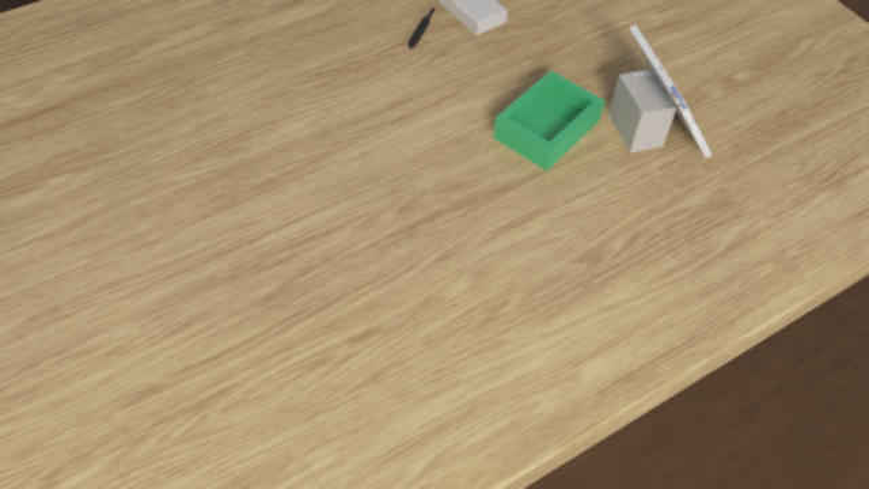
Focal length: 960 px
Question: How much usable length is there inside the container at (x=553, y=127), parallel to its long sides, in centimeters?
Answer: around 6.5 cm

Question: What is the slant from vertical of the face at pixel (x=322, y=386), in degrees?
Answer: around 90°

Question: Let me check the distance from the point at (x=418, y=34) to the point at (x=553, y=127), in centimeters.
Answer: around 15.8 cm

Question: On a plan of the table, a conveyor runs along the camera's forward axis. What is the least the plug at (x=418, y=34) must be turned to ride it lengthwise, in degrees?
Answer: around 16°

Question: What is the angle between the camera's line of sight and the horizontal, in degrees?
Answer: around 52°

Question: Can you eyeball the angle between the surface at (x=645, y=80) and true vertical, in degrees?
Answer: around 90°

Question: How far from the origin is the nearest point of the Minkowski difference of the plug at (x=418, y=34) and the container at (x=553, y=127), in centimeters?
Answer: around 11.9 cm

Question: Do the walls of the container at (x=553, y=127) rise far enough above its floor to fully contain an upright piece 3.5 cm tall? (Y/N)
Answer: N

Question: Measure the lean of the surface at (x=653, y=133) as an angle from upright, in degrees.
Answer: around 0°

